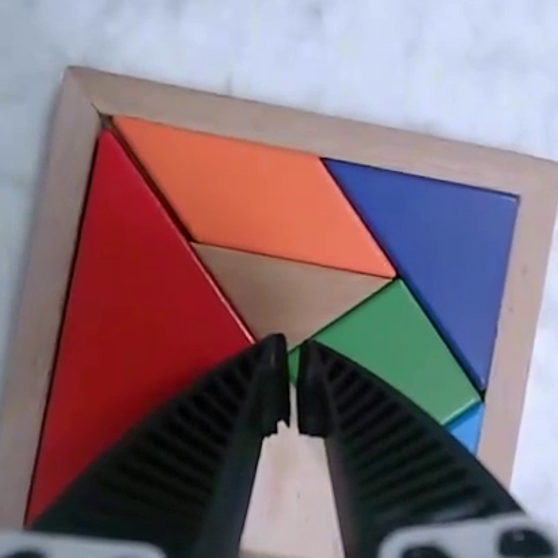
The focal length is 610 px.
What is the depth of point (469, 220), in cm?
14.6
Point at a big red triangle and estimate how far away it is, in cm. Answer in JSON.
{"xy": [148, 323], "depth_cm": 14.4}
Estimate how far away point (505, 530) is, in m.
0.079
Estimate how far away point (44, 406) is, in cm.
14.4
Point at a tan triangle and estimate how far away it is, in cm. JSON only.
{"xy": [293, 299], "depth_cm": 14.4}
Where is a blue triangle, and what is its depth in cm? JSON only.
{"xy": [444, 232], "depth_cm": 14.5}
